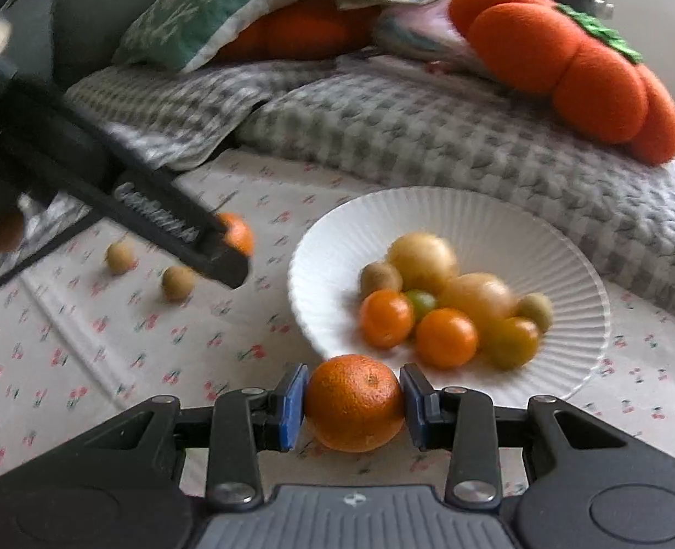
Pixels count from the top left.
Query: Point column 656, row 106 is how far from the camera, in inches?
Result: around 13.3 inches
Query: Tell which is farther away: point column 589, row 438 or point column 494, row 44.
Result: point column 494, row 44
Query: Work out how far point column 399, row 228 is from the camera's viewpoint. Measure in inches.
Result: around 12.5 inches
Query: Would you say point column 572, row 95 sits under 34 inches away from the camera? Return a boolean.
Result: true
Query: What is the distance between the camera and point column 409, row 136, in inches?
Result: around 15.3 inches
